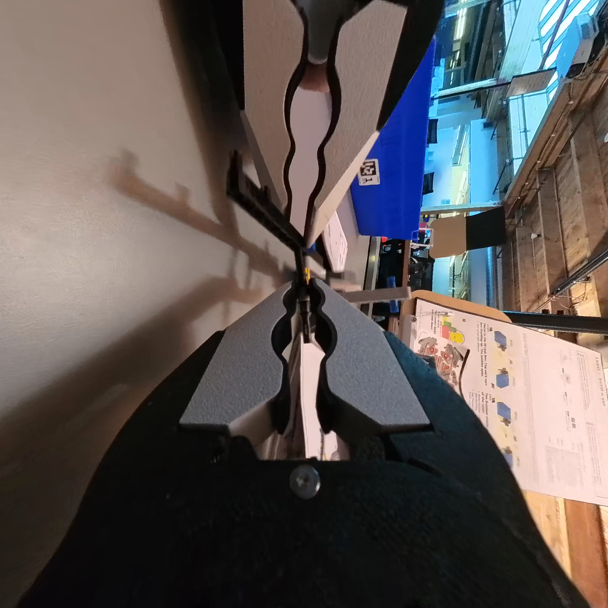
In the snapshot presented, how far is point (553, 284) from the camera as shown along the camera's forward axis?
4685 millimetres

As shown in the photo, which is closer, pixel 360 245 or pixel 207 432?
pixel 207 432

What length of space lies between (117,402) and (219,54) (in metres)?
0.170

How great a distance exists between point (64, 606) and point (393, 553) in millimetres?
49

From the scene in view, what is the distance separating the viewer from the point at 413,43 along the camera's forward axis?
0.342 feet

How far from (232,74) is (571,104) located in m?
7.043

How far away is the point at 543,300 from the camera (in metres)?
4.952

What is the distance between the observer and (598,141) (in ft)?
13.404

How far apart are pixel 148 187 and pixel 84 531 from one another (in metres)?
0.105

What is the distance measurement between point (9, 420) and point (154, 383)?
4.3 cm

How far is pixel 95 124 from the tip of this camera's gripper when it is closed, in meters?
0.107

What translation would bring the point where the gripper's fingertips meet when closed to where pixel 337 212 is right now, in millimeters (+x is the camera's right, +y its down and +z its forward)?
(44, -107, 186)

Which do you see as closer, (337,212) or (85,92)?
(85,92)

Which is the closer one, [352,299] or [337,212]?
[352,299]

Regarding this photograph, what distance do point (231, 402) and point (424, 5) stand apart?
0.161 m

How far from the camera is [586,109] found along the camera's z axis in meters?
4.259

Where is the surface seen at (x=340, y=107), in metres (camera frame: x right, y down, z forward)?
(0.016, -0.088, 0.114)

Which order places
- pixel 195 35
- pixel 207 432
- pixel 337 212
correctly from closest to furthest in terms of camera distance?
pixel 207 432, pixel 195 35, pixel 337 212

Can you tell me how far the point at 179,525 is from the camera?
4.4cm

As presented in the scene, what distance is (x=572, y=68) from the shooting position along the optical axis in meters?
3.441

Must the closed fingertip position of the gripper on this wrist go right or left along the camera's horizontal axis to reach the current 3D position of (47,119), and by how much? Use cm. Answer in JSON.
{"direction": "left", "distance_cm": 7.3}

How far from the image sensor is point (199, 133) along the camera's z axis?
122mm

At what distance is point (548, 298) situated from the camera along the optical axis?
4.390 metres

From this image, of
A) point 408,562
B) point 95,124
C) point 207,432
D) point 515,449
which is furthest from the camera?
point 515,449

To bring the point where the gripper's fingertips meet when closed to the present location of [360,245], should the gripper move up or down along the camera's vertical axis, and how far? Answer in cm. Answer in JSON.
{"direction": "up", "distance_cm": 10.1}

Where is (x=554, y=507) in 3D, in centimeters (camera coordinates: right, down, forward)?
(409.7, 332.9, 418.0)

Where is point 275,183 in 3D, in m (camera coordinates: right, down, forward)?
(-0.014, -0.060, 0.127)
